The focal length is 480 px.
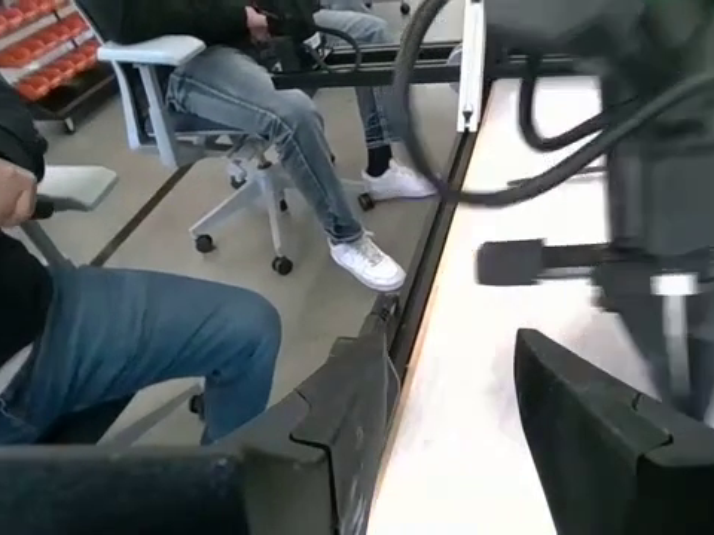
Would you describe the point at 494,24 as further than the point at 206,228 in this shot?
No

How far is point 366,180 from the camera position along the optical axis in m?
1.817

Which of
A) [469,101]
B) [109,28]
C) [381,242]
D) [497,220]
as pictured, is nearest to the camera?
[497,220]

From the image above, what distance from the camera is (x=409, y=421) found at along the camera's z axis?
0.270 metres

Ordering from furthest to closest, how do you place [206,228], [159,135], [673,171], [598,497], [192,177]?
1. [192,177]
2. [206,228]
3. [159,135]
4. [673,171]
5. [598,497]

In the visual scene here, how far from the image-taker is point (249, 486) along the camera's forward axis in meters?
0.037

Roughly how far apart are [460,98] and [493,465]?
14.40 inches

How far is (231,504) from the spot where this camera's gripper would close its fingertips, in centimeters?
7.8

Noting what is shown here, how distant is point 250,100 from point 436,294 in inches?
42.01

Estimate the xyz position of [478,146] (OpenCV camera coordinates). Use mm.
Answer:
(116, -116, 449)

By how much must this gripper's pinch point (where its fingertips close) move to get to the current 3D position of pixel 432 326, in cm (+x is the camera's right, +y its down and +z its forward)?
(2.8, 2.0, 20.5)

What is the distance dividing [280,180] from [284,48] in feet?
4.203

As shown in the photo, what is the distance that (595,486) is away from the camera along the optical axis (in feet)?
0.212

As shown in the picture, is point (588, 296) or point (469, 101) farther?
point (469, 101)

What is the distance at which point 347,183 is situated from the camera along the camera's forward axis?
73.13 inches

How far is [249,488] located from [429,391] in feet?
0.834

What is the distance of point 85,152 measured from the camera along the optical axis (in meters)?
2.809

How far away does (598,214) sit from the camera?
344 mm

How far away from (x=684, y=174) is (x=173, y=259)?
191.6 centimetres

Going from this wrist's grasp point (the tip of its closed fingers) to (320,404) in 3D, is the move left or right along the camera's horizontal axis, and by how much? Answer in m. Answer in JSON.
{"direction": "left", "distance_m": 0.027}

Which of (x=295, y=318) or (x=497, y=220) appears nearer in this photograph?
(x=497, y=220)

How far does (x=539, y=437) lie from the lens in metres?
0.085

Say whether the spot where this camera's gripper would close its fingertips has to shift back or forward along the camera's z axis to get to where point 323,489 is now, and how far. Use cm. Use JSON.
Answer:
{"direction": "back", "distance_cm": 5.1}

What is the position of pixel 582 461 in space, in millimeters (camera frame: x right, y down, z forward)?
(34, 29, 68)

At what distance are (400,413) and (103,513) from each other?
0.820ft

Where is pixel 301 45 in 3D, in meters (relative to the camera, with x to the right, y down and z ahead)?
(-0.067, -0.275, 0.601)

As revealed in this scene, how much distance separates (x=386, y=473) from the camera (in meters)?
0.252
